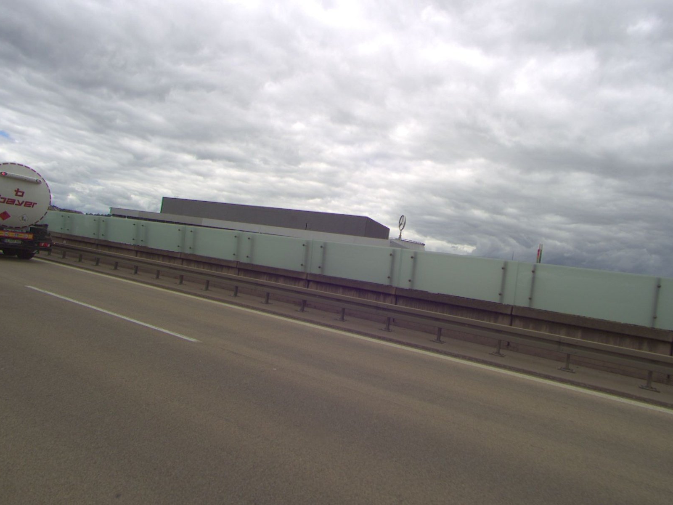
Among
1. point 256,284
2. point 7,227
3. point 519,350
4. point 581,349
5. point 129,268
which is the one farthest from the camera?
point 129,268

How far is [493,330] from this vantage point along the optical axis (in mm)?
8483

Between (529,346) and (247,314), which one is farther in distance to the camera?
(247,314)

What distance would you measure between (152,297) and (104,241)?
9597 millimetres

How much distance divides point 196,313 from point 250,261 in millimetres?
4962

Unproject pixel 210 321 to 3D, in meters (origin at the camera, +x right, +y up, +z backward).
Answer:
(-2.60, -1.37, -8.69)

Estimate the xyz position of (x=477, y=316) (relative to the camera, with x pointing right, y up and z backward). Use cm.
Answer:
(343, -149, -993)

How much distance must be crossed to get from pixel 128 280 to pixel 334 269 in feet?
23.8

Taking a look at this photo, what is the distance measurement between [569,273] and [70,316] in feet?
32.2

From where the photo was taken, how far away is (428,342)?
30.2ft

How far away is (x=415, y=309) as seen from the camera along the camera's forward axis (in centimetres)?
1079

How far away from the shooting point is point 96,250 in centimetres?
1934

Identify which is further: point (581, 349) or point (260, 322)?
point (260, 322)

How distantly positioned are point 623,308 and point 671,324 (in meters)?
0.84

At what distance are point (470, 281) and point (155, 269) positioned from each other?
35.1ft

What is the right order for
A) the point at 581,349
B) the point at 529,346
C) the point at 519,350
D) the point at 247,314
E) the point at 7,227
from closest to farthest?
the point at 581,349, the point at 529,346, the point at 519,350, the point at 247,314, the point at 7,227

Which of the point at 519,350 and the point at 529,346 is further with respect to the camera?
the point at 519,350

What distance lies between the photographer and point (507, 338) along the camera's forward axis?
8289 mm

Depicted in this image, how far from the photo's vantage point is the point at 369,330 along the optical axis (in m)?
9.81

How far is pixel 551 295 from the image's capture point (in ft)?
29.9

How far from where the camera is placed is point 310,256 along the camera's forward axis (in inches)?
507

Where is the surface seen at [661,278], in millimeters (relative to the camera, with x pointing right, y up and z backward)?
(6471, -504, -7979)

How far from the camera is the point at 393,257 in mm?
11340
